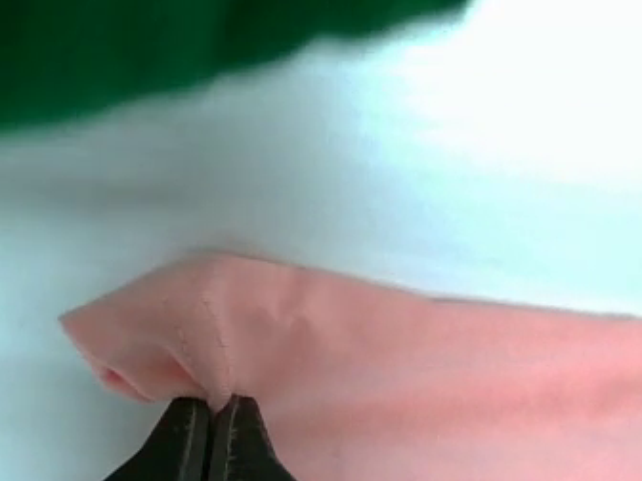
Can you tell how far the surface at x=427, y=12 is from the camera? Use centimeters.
14.2 centimeters.
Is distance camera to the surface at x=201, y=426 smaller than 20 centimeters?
Yep.
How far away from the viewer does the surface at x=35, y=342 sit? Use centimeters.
15.4 centimeters.
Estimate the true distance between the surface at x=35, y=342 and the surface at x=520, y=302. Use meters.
0.102 meters.
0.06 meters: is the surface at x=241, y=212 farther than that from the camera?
Yep.
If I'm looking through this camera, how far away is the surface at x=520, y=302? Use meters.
0.157 meters.
